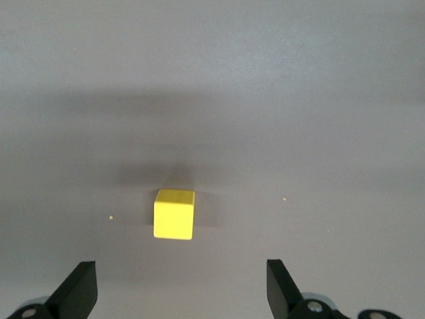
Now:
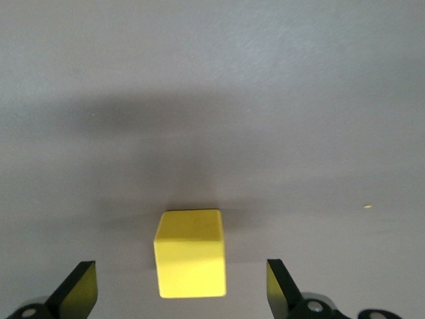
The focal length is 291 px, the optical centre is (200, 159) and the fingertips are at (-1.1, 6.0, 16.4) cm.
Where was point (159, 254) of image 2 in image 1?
[156, 209]
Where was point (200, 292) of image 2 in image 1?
[177, 235]
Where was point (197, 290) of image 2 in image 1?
[175, 233]
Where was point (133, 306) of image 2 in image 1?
[133, 247]
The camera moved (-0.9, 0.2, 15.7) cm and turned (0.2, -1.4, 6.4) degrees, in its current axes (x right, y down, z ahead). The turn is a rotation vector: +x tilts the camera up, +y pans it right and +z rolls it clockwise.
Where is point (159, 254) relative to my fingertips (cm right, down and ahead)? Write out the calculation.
Match in image 1: (156, 209)
Lens distortion: small
With the camera's turn undone = (156, 209) rotated by (-0.2, 1.4, -6.4) degrees = (169, 214)
Disparity in y = 214 - 254 = -40 px
Pixels from centre = 214 - 159 = 55 px
Depth = (focal length × move down - pixels from centre × move ahead) / disparity = (291 × 0.2 - 55 × 15.7) / (-40) = (58.2 - 863.5) / (-40) = -805.3 / (-40) = 20.1 cm
Right of the camera = (x - centre x) × depth / focal length = (159 - 200) × 20.1 / 291 = -2.8 cm
Down from the camera = (y - centre y) × depth / focal length = (254 - 159) × 20.1 / 291 = 6.6 cm
From the fingertips = (right, down, depth) - fingertips = (-2.8, 6.6, 20.1) - (-1.1, 6.0, 16.4) = (-1.7, 0.6, 3.7) cm
Between the fingers? no
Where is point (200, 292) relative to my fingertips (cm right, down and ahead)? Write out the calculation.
Match in image 1: (177, 235)
Lens distortion: small
With the camera's turn undone = (177, 235) rotated by (-0.2, 1.4, -6.4) degrees = (193, 238)
Disparity in y = 238 - 292 = -54 px
Pixels from centre = 238 - 159 = 79 px
Depth = (focal length × move down - pixels from centre × move ahead) / disparity = (291 × 0.2 - 79 × 15.7) / (-54) = (58.2 - 1240.3) / (-54) = -1182.1 / (-54) = 21.9 cm
Right of the camera = (x - centre x) × depth / focal length = (200 - 200) × 21.9 / 291 = 0.0 cm
Down from the camera = (y - centre y) × depth / focal length = (292 - 159) × 21.9 / 291 = 10.0 cm
From the fingertips = (right, down, depth) - fingertips = (0.0, 10.0, 21.9) - (-1.1, 6.0, 16.4) = (1.1, 4.0, 5.5) cm
Between the fingers? no
